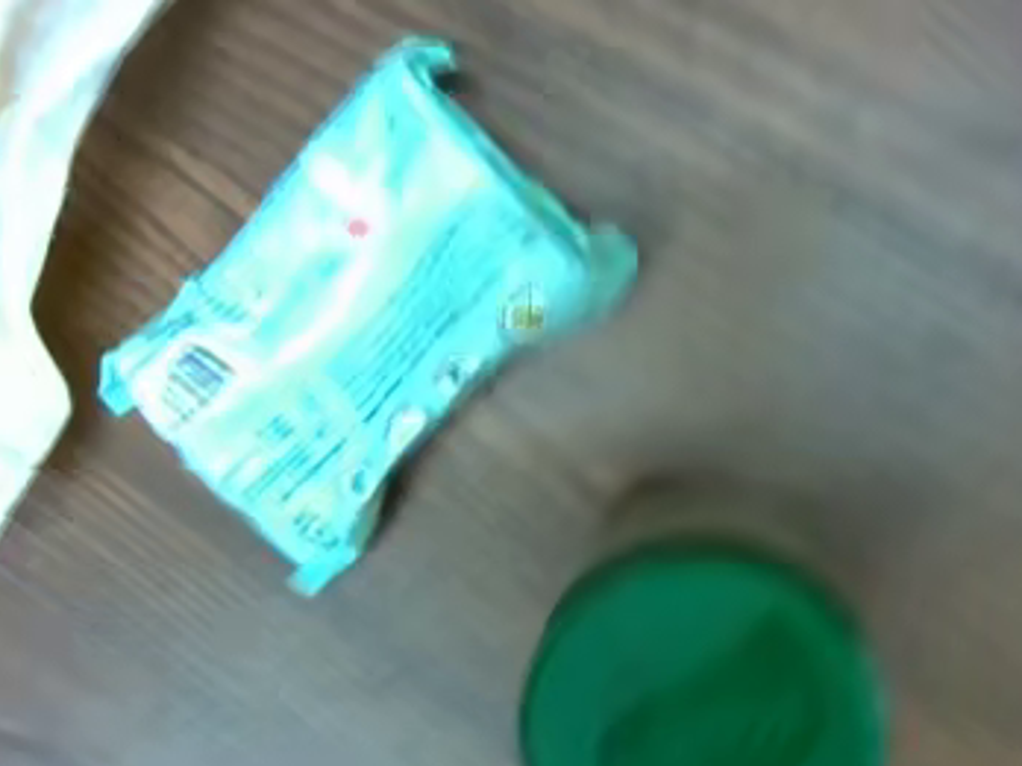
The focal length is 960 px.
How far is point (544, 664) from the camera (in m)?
0.166
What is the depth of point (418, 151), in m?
0.202
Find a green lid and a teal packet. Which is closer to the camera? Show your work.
Green lid: at (709, 720), depth ≈ 16.3 cm
Teal packet: at (362, 303), depth ≈ 21.7 cm
Depths: 16.3 < 21.7
Answer: green lid
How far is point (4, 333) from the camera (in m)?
0.220
